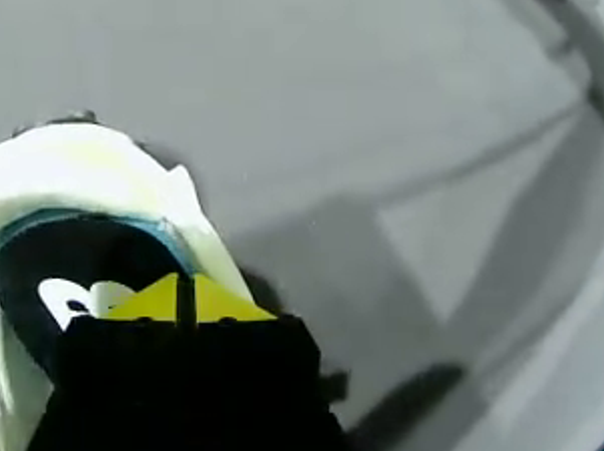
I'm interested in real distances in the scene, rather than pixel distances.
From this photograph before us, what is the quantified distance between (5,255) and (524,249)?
0.939ft

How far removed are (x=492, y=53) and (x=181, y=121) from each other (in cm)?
22.7

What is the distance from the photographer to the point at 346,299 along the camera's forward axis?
0.220 metres

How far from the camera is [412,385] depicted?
0.230 m

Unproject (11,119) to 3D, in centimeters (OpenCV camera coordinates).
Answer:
(-14.5, -4.8, 17.2)

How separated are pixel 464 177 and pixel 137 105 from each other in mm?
195

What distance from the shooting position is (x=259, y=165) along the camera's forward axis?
21.1 centimetres

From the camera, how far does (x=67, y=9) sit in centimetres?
18.4

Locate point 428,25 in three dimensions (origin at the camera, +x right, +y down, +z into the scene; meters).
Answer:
(0.091, -0.127, 0.255)

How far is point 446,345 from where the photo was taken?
0.238m

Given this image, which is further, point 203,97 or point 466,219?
point 466,219

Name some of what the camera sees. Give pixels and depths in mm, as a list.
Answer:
- black insole (61, 281): 107 mm

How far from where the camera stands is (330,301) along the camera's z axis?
218mm

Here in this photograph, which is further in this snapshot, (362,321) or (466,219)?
(466,219)

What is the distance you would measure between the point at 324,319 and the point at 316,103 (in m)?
0.114

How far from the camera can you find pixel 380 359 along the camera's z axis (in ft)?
0.736

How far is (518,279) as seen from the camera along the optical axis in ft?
0.853

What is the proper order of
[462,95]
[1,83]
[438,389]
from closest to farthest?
[1,83] → [438,389] → [462,95]
